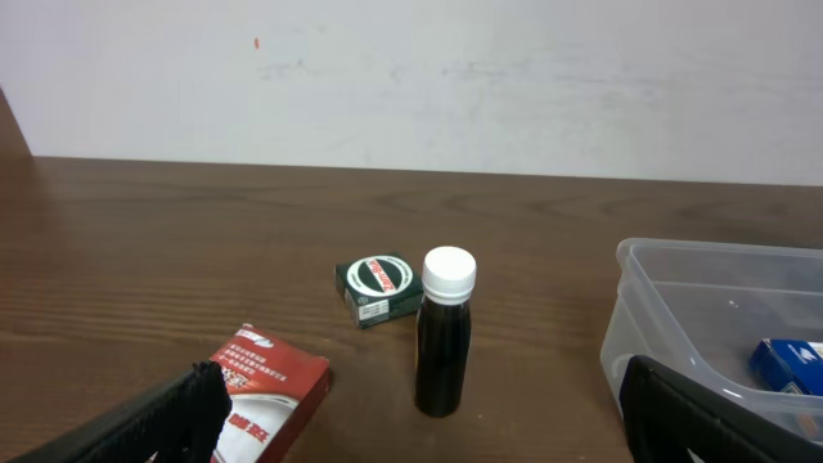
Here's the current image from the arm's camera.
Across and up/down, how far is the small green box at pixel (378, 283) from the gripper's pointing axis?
0.030 m left; 0.120 m down
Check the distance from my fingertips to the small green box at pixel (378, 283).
0.256 m
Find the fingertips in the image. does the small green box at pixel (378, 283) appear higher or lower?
higher
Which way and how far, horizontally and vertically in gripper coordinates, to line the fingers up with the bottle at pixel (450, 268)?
0.020 m right; 0.046 m down
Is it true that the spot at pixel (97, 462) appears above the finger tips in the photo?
no
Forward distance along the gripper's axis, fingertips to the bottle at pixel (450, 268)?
0.126 m
